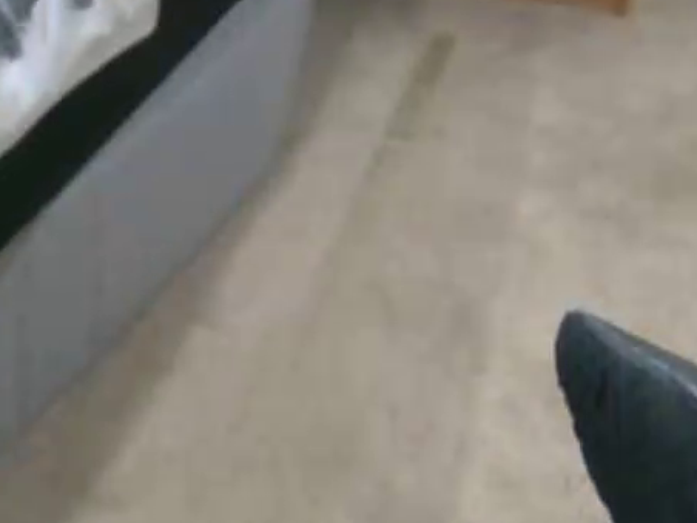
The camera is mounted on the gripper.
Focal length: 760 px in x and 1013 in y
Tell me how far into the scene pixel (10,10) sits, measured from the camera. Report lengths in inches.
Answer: 14.7
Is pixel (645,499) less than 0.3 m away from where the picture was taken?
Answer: yes
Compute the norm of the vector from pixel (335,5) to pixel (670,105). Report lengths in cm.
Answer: 59.5
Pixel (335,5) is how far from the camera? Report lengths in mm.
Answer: 1501
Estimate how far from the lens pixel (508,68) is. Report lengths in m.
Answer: 1.333
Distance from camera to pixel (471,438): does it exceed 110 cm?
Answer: no
